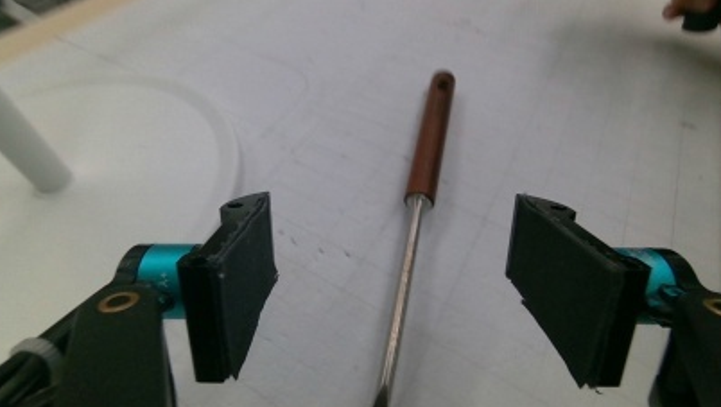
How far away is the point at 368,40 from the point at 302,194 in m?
0.176

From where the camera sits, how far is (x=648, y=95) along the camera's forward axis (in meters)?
0.299

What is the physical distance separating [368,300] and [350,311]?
0.010m

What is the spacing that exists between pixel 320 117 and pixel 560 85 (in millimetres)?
189

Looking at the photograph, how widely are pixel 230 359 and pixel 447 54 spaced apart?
1.020 feet

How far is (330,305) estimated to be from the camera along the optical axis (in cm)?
19.1

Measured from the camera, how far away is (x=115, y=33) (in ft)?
1.101

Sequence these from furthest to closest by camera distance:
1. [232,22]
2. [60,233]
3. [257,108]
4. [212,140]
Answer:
[232,22] → [257,108] → [212,140] → [60,233]

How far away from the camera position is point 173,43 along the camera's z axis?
0.326 m

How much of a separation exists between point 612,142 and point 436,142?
0.423ft

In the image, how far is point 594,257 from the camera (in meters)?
0.075

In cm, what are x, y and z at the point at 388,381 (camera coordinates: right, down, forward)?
(1.2, 7.8, 17.1)

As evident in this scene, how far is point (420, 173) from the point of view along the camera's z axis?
0.221 metres

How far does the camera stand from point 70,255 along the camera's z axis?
0.627ft

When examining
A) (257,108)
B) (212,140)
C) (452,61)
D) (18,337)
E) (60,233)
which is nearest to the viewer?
(18,337)

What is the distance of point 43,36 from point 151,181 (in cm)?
23.2

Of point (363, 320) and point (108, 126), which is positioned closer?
point (363, 320)

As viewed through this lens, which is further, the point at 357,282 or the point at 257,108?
the point at 257,108

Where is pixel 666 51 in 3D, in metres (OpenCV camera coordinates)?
(0.264, -0.132, 0.338)

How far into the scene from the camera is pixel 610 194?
0.239 metres

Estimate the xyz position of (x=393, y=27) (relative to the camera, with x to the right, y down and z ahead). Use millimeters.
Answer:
(30, -159, 350)

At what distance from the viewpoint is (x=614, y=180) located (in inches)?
9.68

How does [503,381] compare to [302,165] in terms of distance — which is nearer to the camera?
[503,381]
